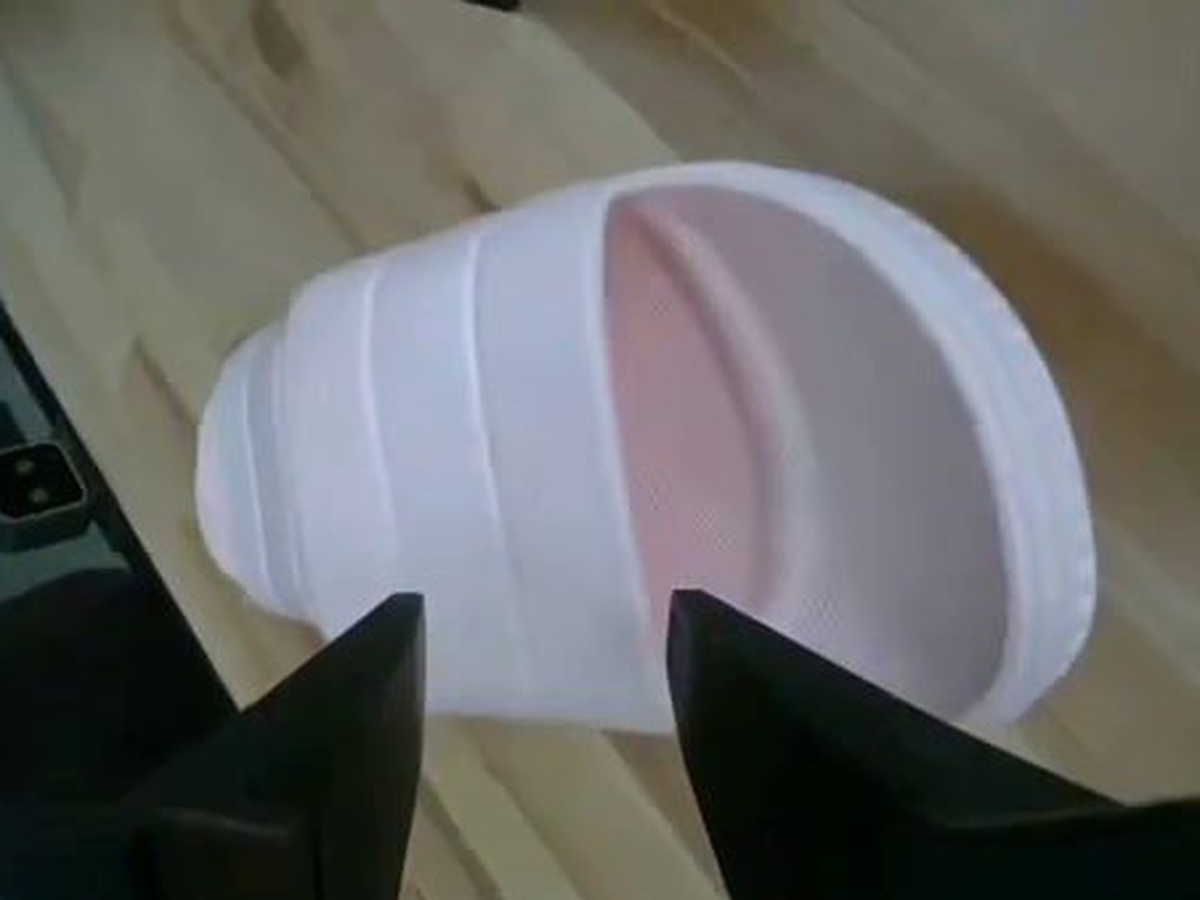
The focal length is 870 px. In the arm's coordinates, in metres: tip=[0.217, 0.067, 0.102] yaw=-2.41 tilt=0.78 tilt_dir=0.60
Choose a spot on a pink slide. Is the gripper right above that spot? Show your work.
Pink slide: at (675, 423)
Where the gripper would land: (771, 524)
Offset right in the image ≈ -0.018 m
Offset up in the image ≈ 0.016 m
Image right, in the arm's axes = (cos(yaw), sin(yaw)) = (cos(-2.41), sin(-2.41)) = (-0.744, -0.668)
Image up, in the arm's axes = (-sin(yaw), cos(yaw)) = (0.668, -0.744)
Move = offset right × image right + offset up × image up = -0.018 × (-0.744, -0.668) + 0.016 × (0.668, -0.744) = (0.024, 0.000) m
Target = tip + move = (0.217, 0.067) + (0.024, 0.000) = (0.241, 0.067) m
Distance to move = √(0.024² + 0.000²) = 0.024 m
Lined up (within 0.02 m)? 0.024 ≥ 0.02, so no
